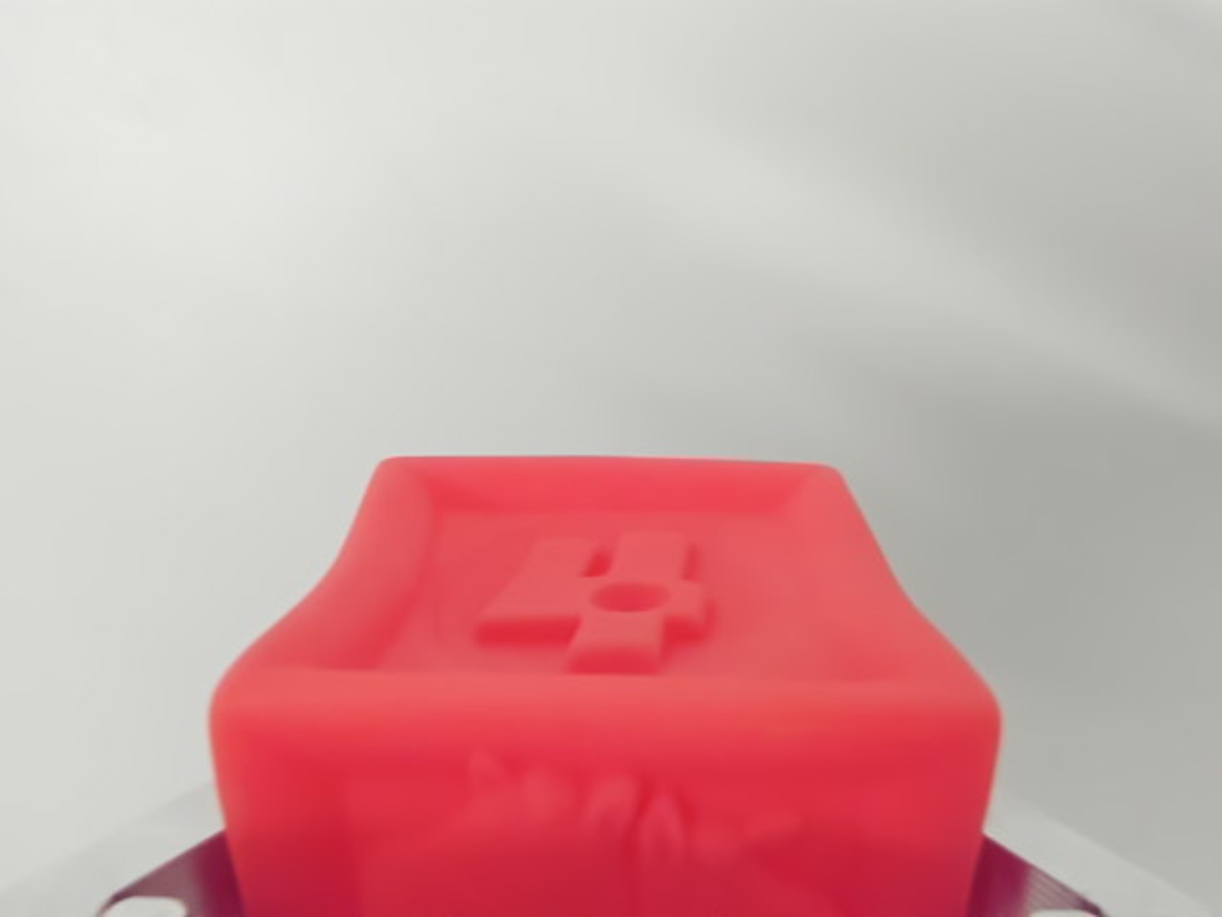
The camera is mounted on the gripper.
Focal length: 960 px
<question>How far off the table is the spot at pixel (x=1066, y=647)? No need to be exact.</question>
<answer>0 mm</answer>
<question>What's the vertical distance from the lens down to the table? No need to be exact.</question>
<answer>249 mm</answer>
